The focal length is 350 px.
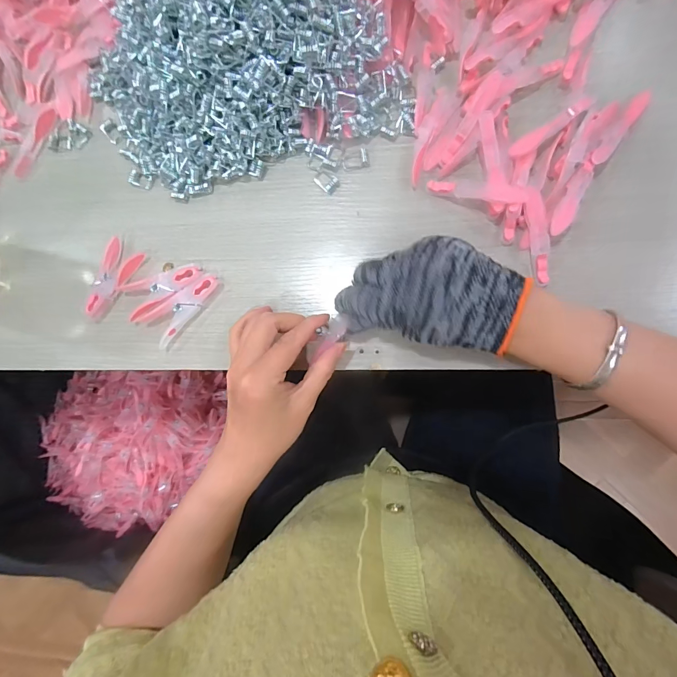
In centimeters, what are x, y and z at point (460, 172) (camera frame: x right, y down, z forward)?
(10.4, -14.2, 30.4)

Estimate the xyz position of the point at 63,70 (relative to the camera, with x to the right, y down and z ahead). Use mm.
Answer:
(-277, -270, 357)

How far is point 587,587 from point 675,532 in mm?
966

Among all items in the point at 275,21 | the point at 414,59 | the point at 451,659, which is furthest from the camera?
the point at 414,59

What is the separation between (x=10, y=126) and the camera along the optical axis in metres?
0.365

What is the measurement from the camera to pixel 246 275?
32.7 cm

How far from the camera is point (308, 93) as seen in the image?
30.2 centimetres

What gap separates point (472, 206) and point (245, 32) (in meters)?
0.228

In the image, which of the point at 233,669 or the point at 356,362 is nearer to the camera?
the point at 233,669

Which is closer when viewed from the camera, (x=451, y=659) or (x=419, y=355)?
(x=451, y=659)

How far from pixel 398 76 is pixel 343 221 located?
0.427 ft

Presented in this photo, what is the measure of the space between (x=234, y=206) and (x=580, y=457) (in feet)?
3.649

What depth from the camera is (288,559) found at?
0.787 feet

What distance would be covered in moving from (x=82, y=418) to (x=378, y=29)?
3.296 feet

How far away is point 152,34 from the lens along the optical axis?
0.302 meters

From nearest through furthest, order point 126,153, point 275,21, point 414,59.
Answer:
point 275,21 < point 414,59 < point 126,153

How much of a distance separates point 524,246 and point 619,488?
978mm

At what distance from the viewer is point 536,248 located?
0.283 metres

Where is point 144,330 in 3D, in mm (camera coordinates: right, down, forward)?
(-183, -8, 334)

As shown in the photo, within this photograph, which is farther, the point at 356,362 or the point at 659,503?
the point at 659,503

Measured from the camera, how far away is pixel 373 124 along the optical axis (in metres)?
0.310

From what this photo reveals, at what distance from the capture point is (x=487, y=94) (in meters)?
0.284

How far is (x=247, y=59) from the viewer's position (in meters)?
0.286
